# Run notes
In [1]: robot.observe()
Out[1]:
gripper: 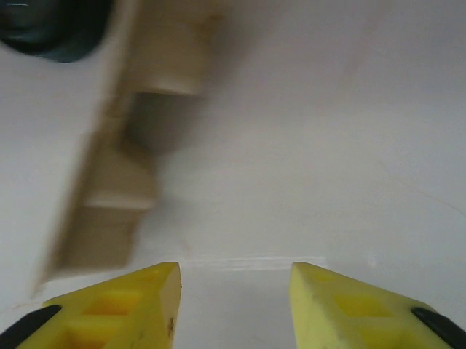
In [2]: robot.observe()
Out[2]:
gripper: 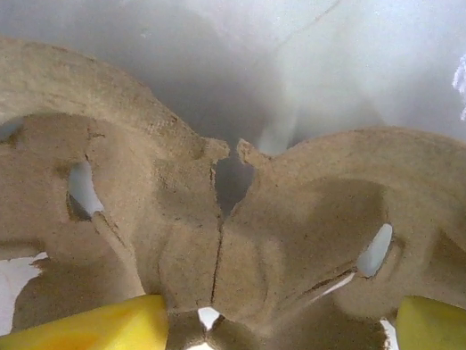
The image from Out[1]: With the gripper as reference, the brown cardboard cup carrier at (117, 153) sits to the left.
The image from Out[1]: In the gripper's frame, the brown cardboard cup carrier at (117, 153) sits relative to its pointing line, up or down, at 16 mm up.
